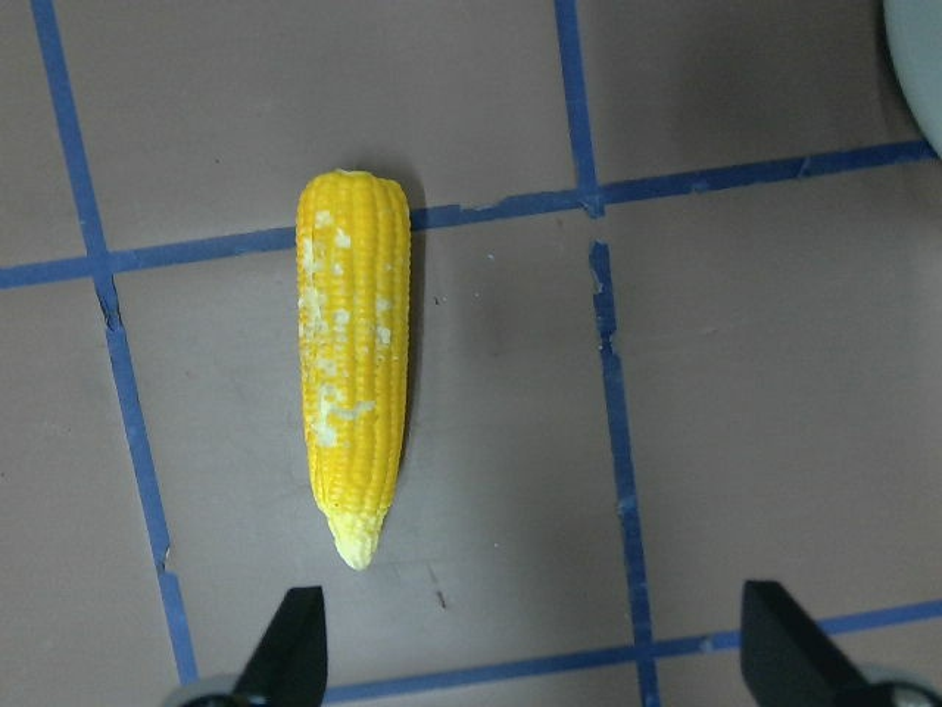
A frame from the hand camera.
### What would a ruler say the corn is, lengthwise, in centimetres?
Approximately 18cm.

### Estimate the corn's real width, not how big it looks in the image. I need it in centimetres.
Approximately 5cm.

